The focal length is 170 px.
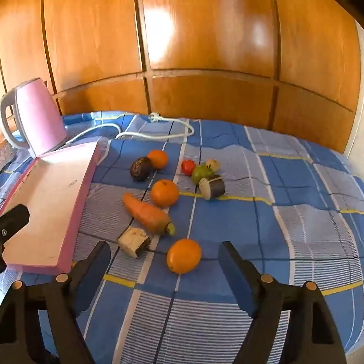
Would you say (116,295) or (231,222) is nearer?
(116,295)

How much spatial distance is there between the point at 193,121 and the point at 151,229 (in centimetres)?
37.4

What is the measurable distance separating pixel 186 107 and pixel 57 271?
0.507 meters

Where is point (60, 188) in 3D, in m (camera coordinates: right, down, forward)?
(-0.226, 0.008, 0.267)

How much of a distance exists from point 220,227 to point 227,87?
40.7 centimetres

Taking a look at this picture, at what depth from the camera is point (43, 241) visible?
0.176m

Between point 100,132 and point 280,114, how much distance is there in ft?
1.785

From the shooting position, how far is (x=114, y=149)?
36.1cm

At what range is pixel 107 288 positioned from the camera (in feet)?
0.471

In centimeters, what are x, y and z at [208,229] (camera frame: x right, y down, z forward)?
(3.5, 6.0, 21.4)

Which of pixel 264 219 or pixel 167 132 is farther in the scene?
pixel 167 132

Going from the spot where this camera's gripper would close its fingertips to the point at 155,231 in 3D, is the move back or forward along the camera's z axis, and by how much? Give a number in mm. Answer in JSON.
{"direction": "forward", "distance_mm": 70}

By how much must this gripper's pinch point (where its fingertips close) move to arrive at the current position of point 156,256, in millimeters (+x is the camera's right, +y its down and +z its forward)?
(-15, 38, 56)

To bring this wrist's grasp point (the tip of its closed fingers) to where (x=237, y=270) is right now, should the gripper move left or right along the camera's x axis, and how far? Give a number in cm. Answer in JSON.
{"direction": "right", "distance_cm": 4.3}

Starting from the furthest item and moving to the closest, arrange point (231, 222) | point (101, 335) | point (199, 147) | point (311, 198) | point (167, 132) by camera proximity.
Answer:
point (167, 132) > point (199, 147) > point (311, 198) > point (231, 222) > point (101, 335)

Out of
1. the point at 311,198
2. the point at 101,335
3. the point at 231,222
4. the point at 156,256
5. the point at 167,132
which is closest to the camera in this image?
the point at 101,335

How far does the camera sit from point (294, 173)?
307 millimetres

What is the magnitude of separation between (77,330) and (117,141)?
37.9cm

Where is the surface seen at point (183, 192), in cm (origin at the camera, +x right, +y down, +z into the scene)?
(0.2, 1.6, 27.0)

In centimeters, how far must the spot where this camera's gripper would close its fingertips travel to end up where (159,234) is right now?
7.4

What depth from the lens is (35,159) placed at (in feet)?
1.026

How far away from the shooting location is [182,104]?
19.12 inches

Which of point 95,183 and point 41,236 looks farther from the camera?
point 95,183

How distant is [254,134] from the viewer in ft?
1.433

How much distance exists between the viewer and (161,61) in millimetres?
405

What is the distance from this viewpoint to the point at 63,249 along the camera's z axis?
5.80 inches

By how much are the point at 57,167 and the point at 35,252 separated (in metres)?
0.227
